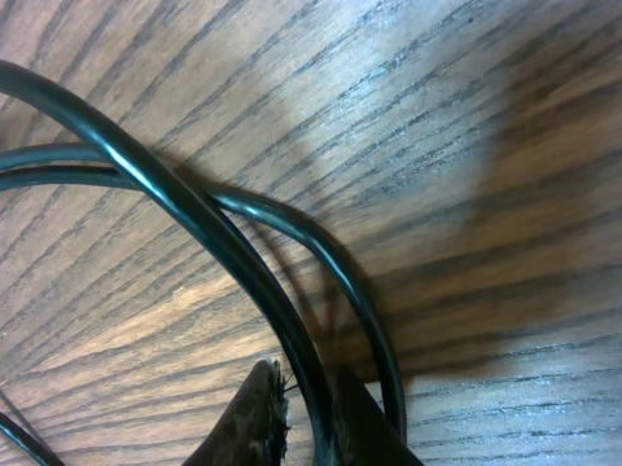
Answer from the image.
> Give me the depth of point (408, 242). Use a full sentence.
The distance between the lens and point (408, 242) is 8.5 cm.
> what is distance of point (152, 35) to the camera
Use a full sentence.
Seen from the camera, point (152, 35) lies at a depth of 9.1 cm.
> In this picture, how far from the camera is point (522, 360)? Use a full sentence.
Point (522, 360) has a depth from the camera of 8.4 cm.
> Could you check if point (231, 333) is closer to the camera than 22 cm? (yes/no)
Yes
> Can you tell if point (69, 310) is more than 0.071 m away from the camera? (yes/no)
Yes
